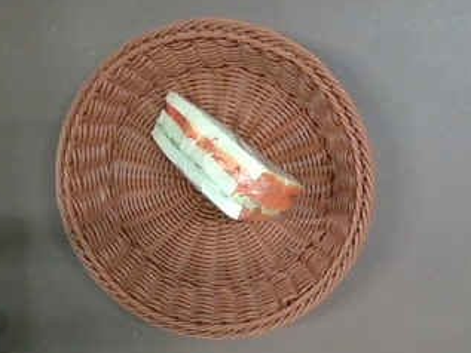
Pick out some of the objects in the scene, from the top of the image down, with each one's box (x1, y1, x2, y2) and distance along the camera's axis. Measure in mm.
1. brown wicker basket: [56, 19, 374, 338]; 579 mm
2. packaged bread: [152, 92, 303, 220]; 460 mm

